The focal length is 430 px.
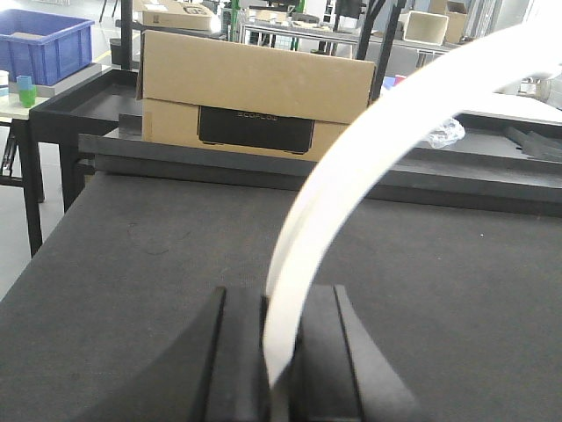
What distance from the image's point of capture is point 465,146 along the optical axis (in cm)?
161.7

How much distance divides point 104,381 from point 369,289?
395mm

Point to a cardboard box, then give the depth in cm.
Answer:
(254, 98), 87.2 cm

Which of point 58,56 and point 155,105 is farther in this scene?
point 58,56

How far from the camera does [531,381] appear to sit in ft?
1.838

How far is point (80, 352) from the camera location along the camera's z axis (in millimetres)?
506

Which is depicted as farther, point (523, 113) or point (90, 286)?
point (523, 113)

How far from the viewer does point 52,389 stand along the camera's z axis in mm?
460

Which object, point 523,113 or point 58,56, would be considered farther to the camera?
point 523,113

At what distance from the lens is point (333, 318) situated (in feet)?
0.306

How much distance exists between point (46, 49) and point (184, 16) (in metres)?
1.615

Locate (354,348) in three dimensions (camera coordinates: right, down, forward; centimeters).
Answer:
(1.6, 3.0, 8.5)

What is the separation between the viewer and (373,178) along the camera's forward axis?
8.5 cm

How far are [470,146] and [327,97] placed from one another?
0.970m

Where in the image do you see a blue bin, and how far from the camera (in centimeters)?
(45, 45), 132.3 centimeters

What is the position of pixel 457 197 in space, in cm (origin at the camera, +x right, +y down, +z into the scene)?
(41.2, 1.4, 97.2)

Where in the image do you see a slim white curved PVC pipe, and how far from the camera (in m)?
(351, 166), 0.084 m

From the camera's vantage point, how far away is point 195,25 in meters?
2.862

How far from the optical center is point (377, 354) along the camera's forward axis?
0.084 meters

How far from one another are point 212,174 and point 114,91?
89.1 centimetres
